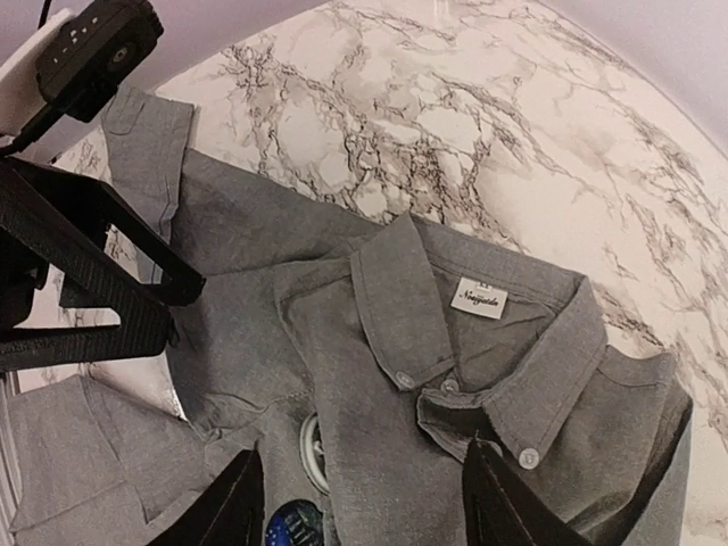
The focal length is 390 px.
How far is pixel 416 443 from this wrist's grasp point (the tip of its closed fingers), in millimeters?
105

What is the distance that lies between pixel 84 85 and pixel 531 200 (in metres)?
0.281

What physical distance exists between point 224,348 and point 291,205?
11.7cm

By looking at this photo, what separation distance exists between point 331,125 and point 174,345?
217mm

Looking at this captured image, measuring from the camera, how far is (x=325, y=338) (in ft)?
0.713

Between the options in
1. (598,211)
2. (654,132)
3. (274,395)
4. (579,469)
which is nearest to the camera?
(579,469)

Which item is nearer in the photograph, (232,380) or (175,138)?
(232,380)

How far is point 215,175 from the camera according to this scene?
12.36 inches

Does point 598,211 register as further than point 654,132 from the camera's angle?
No

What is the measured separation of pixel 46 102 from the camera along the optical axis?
0.348 feet

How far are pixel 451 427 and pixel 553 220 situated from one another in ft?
0.546

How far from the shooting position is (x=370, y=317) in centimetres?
22.0

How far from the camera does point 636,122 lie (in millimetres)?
287

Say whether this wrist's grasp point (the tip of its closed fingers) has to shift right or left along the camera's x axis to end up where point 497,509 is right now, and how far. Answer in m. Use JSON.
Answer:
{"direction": "right", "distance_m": 0.029}

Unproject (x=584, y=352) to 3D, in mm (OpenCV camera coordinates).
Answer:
(142, 50, 211)

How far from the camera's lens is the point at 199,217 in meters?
0.297

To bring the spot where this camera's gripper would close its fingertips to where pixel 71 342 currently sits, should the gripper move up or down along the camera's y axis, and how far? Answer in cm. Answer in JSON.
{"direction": "up", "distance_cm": 3.0}

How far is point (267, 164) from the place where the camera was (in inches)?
12.32

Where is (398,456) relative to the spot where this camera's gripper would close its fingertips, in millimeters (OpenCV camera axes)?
(21, 41, 86)

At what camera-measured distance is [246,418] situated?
0.226m

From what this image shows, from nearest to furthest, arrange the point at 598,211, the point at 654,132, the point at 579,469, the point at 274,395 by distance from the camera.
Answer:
the point at 579,469 → the point at 274,395 → the point at 598,211 → the point at 654,132

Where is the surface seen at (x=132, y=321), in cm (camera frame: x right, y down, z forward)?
(-6.4, 1.5, 10.0)

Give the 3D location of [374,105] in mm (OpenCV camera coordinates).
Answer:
(17, -145, 324)

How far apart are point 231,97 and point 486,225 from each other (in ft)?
0.903

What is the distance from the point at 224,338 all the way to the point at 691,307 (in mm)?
341

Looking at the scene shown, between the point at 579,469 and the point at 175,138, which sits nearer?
the point at 579,469

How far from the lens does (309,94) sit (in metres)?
0.340
